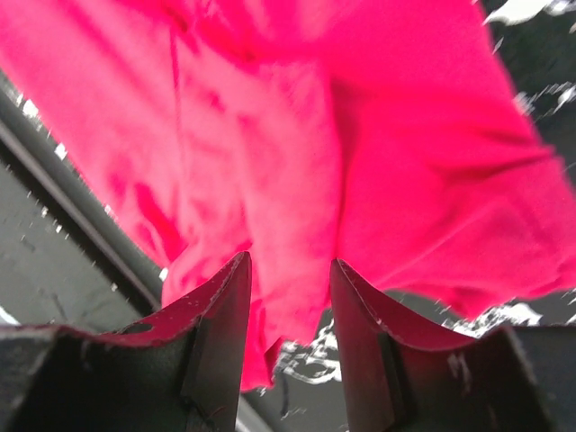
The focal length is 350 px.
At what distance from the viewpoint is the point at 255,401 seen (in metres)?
0.31

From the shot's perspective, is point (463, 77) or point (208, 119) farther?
point (208, 119)

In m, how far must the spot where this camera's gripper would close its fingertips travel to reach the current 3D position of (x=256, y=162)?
0.05

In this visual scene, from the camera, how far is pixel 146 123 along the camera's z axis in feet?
0.63

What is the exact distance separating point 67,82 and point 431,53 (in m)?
0.19

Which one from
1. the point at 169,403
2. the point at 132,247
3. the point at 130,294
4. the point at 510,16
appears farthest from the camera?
the point at 130,294

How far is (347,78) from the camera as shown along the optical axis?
156 millimetres

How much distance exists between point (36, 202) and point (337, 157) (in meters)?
0.21

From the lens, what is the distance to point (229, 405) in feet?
0.35

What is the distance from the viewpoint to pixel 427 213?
158mm

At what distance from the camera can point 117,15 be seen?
165 millimetres

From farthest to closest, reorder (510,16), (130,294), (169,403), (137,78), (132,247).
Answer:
(130,294), (132,247), (137,78), (510,16), (169,403)

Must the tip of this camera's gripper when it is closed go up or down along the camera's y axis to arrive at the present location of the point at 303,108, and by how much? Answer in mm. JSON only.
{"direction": "up", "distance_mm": 66}

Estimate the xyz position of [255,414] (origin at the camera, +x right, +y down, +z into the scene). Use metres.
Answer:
(-0.033, 0.176, 0.316)

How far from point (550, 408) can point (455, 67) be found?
0.15 metres

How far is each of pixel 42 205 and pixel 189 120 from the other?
5.55 inches

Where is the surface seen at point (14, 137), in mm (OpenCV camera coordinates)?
(-179, -53, 225)

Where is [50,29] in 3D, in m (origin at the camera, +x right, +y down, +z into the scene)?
(-0.123, -0.097, 0.178)

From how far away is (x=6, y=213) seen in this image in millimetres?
249

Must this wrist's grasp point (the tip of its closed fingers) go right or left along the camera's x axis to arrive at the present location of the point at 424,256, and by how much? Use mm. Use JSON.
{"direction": "right", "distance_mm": 64}

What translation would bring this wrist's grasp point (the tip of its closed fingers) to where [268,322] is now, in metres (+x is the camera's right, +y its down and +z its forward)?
(-0.012, 0.043, 0.066)

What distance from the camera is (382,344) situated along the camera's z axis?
6.6cm

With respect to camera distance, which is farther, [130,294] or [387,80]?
[130,294]

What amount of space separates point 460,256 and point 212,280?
115 mm

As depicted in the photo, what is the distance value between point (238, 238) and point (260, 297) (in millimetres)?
41

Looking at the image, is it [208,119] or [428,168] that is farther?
[208,119]

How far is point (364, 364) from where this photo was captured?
8.2cm
